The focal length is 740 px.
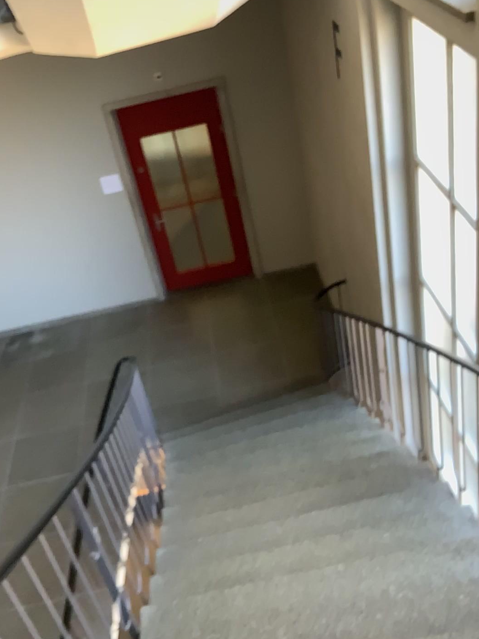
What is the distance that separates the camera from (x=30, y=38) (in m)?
4.31

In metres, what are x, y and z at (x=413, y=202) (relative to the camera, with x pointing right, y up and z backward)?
(1.10, 0.74, -4.71)

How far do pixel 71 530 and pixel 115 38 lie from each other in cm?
304

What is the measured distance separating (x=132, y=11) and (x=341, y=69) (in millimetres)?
1521

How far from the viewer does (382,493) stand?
13.3 ft

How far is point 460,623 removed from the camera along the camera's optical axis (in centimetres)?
271

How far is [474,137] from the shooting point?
310 cm

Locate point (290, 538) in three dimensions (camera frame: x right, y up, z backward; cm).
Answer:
(26, -110, -375)

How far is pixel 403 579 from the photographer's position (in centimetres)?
310

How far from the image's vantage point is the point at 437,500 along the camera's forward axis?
12.6ft

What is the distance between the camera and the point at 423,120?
14.3ft

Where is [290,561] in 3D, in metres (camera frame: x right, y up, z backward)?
(0.24, -1.14, -3.48)

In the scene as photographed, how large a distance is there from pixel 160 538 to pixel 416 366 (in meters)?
1.82

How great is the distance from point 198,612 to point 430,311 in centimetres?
238

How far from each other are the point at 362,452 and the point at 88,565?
2585 millimetres

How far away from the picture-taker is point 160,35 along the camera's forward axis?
14.7 feet

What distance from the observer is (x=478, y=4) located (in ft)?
8.76
